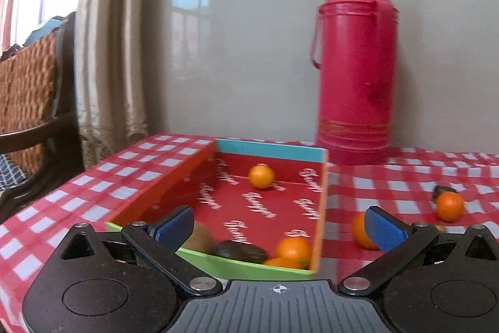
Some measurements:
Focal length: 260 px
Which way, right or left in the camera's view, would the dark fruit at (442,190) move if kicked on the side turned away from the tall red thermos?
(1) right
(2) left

(2)

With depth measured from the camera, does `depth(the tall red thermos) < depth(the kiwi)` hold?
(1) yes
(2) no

(2)

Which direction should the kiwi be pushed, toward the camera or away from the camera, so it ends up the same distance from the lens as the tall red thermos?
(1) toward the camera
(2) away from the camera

(2)

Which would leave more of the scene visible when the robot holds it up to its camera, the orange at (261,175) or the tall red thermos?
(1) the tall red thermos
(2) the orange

(2)

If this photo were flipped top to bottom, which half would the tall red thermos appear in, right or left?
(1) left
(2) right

(2)

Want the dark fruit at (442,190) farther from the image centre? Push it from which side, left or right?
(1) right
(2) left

(2)

